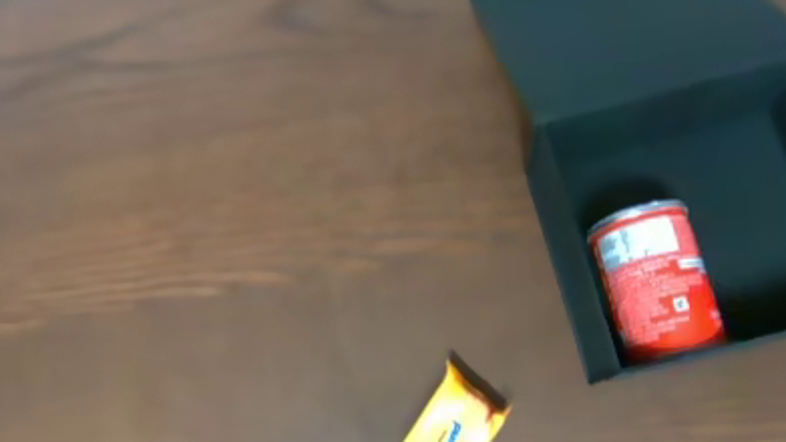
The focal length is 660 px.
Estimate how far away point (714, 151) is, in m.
0.511
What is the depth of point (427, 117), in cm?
56.0
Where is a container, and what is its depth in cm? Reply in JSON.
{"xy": [632, 25], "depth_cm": 48.5}
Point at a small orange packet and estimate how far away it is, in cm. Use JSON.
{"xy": [453, 418], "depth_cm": 47.1}
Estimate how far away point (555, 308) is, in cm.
50.6
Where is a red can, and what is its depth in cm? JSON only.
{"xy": [658, 280], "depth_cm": 43.0}
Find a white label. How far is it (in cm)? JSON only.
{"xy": [644, 238], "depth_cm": 43.8}
